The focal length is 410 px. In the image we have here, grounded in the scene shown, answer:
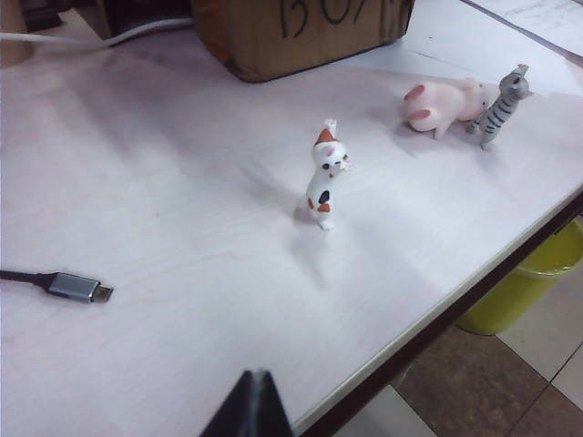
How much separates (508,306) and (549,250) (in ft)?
0.47

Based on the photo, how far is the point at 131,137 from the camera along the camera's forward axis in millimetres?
291

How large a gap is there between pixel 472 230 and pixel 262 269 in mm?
128

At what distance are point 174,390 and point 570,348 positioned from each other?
1.06 metres

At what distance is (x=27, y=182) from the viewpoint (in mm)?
255

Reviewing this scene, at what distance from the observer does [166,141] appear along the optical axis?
29.0 cm

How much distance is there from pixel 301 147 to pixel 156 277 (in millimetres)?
136

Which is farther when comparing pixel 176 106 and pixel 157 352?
pixel 176 106

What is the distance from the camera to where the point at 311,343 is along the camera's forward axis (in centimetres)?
19.5

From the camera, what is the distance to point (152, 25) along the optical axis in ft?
1.26

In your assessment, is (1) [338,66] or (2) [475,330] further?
(2) [475,330]

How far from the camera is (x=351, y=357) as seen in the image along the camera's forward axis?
0.19 metres

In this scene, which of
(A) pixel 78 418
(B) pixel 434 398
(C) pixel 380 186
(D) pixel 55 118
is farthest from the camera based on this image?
(B) pixel 434 398

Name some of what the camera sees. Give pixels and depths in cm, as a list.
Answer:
- yellow bin (528,288): 82.9 cm
- tabby (503,96): 27.3 cm
- doll (444,101): 29.9 cm

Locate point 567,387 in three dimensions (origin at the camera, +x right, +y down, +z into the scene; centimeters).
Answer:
(58.0, 36.4, 89.6)

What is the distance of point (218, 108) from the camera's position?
0.32m

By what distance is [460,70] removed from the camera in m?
0.39

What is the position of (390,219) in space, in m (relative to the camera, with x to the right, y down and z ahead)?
(0.055, 0.000, 0.251)
